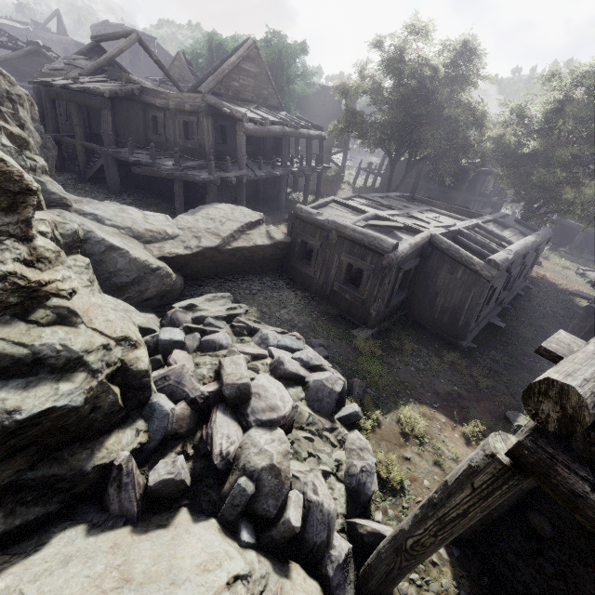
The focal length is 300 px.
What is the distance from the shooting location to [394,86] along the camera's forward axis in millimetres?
22047

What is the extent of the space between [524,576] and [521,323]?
11.2 metres

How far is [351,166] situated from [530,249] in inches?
2244

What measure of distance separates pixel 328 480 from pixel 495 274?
7.96 m

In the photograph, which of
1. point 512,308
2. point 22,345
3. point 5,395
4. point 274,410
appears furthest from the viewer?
point 512,308

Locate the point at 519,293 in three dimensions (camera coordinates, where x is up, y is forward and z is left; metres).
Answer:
(0.21, 14.88, -11.09)

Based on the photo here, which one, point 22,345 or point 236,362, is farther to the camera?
point 236,362

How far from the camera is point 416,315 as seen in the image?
11336 mm

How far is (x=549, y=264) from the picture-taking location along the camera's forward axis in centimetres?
2217

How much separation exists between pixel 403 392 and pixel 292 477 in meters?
4.31

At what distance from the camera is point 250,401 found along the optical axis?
18.4ft

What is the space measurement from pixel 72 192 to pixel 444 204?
64.9 feet

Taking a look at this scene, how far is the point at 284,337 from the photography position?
8039mm

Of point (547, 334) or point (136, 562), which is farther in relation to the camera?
point (547, 334)

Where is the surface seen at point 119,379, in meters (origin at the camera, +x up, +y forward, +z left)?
(-1.28, 4.63, 2.77)

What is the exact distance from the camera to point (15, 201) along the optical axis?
380 cm

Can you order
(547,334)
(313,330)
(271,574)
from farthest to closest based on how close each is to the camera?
(547,334) → (313,330) → (271,574)

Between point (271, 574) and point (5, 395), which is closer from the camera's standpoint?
point (5, 395)

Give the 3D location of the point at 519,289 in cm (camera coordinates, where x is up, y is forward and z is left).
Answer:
(40, 1520, -1133)

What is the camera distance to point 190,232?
10.3 metres

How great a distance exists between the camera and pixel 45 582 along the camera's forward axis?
10.4 feet

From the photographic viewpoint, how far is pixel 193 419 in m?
5.26

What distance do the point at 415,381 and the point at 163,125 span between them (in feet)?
58.8
